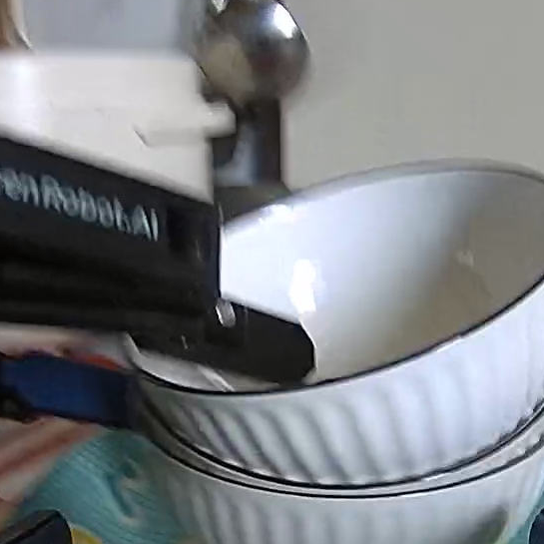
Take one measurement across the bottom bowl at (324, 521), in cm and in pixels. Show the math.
True span ~ 8.4 cm
Edges: (194, 533), (536, 502)
Apparent span = sqrt((536 - 194)**2 + (533 - 502)**2) = 343 px
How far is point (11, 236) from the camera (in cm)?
11.3
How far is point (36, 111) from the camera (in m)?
0.43
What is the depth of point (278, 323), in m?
0.18
